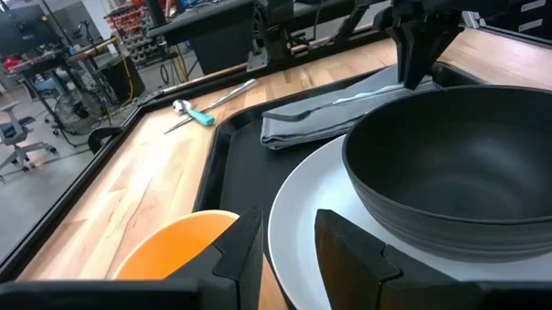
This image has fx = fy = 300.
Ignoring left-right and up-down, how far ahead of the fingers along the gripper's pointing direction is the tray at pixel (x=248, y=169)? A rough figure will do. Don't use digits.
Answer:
two hundred sixty-two millimetres
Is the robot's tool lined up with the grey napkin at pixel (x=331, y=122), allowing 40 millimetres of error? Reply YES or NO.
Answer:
NO
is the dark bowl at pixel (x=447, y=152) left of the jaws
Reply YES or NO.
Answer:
NO
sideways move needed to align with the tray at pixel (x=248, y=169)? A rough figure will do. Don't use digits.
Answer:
twenty-nine millimetres left
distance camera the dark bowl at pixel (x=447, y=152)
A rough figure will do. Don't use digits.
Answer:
two hundred fifty-eight millimetres
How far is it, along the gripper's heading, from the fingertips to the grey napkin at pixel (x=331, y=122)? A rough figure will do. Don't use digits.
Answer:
two hundred ninety-two millimetres
